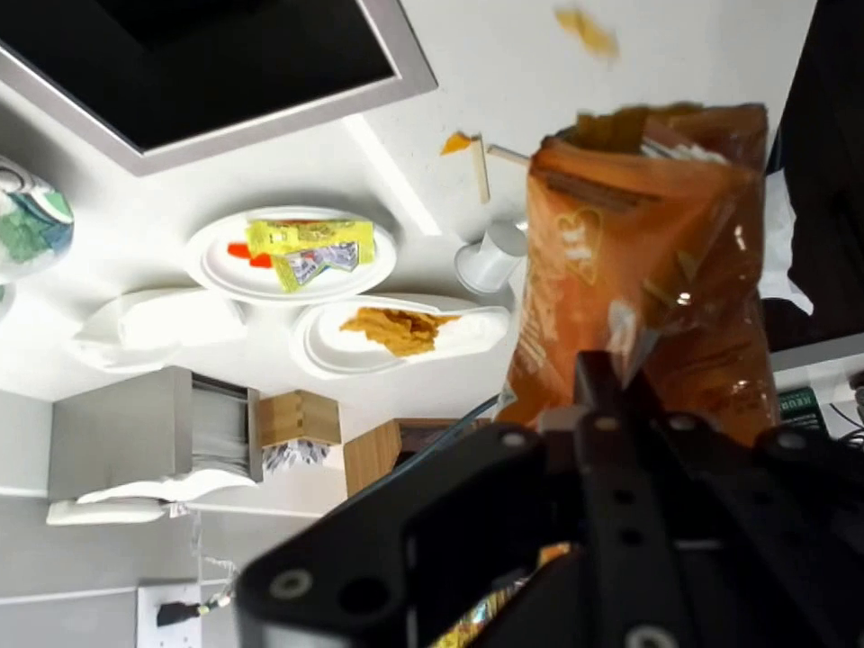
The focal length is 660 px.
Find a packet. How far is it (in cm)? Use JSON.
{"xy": [643, 185], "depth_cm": 15.1}
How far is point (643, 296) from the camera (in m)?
0.147
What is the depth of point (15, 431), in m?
0.639
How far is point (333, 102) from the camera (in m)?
0.351
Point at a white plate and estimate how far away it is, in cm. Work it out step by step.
Location: (336, 354)
Opposite edges: (290, 348), (505, 309)
Size in pixels = √((505 − 290)² + (348 − 309)²) = 219 px
Physical size ≈ 20.7 cm
Depth = focal length × physical size / size in pixels = 660 × 20.7 / 219 = 62.4 cm
